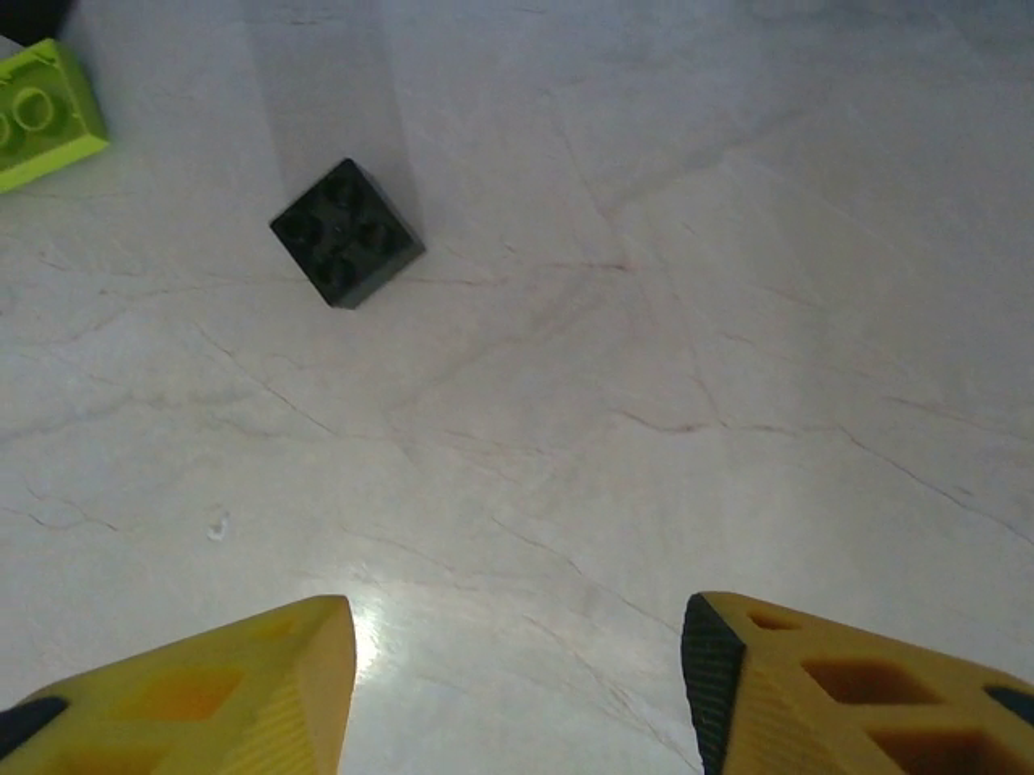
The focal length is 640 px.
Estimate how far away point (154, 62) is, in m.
0.20
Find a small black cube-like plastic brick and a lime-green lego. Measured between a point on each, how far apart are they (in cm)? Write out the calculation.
Small black cube-like plastic brick: pixel (343, 233), depth ≈ 18.3 cm
Lime-green lego: pixel (52, 125), depth ≈ 19.7 cm
Gap across the image ≈ 10.2 cm
Depth gap = 19.7 - 18.3 = 1.4 cm
Distance = √(gap across the image² + depth gap²) = √(10.2² + 1.4²) = 10.3 cm
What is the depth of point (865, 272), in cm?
18.9
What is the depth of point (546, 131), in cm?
19.4
